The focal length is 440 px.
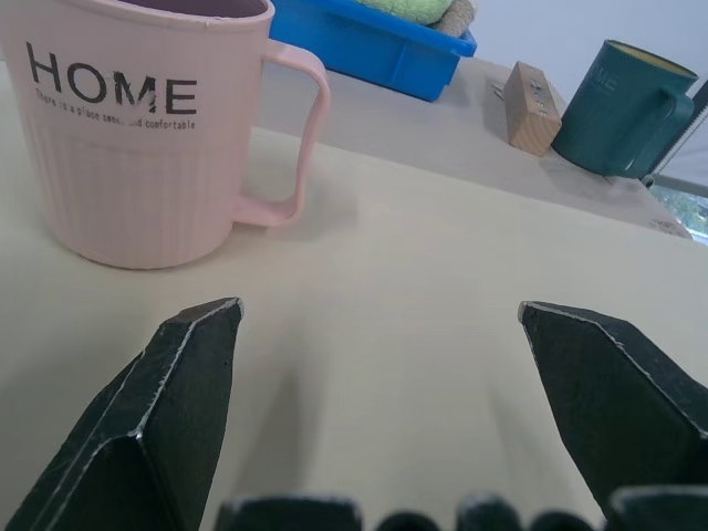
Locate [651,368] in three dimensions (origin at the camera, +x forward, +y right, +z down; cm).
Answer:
(6.6, 4.6, 1.6)

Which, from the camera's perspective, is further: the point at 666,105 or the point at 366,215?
the point at 666,105

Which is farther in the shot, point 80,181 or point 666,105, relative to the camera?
point 666,105

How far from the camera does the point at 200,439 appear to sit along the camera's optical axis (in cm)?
7.2

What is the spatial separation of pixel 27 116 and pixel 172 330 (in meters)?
0.102

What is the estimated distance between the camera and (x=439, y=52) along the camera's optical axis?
375 millimetres

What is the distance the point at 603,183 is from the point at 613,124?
0.052 m

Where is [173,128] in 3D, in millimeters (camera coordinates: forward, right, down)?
(133, -54, -42)

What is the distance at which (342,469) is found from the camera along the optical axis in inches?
5.27

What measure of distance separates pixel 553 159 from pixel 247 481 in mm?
394

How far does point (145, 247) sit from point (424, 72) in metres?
0.315

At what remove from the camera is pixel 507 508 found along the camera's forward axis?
0.048 m

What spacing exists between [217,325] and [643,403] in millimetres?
74

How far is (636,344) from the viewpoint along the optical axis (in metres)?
0.071

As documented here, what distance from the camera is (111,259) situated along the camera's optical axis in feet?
0.536

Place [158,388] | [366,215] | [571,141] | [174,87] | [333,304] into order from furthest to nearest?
[571,141] > [366,215] > [333,304] > [174,87] > [158,388]

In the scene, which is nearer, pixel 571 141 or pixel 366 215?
pixel 366 215

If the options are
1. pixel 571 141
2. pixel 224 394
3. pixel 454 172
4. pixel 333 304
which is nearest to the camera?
pixel 224 394

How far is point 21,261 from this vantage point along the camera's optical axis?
0.159m

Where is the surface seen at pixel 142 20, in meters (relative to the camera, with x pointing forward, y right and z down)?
(0.110, -0.052, -0.062)

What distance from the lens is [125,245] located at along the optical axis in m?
0.160

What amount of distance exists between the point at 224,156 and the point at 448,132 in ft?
0.893

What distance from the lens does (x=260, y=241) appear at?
0.666ft
